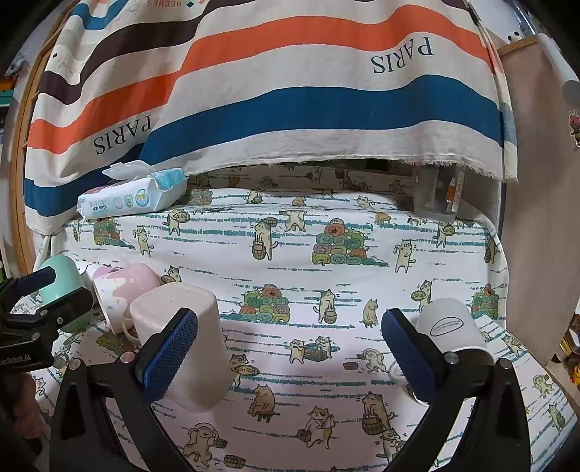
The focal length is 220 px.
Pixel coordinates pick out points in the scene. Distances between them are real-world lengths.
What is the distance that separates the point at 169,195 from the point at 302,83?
263 mm

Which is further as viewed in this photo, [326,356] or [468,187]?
[468,187]

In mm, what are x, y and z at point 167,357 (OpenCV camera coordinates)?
(-51, 46, 73)

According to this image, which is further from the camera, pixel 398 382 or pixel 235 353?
pixel 235 353

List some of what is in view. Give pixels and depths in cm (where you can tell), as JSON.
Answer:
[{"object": "white mug", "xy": [450, 330], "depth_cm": 15.7}, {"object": "clear box", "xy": [439, 196]}]

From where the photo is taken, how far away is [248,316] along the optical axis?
31.4cm

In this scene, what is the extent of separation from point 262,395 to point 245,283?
164 mm

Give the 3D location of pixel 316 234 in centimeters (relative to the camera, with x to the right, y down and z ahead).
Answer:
(3.4, -1.4, 28.5)

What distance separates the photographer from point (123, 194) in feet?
0.876

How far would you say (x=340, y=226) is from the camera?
0.924 ft

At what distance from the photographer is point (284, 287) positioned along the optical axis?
312 mm

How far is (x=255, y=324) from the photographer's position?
0.299 meters

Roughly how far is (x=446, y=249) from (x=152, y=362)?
1.222ft

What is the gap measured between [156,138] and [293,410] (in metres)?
0.448

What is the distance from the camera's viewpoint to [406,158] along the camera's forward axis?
26.8 cm

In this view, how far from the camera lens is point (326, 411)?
161 millimetres

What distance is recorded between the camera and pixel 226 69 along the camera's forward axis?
10.28 inches

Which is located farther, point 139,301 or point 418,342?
point 139,301
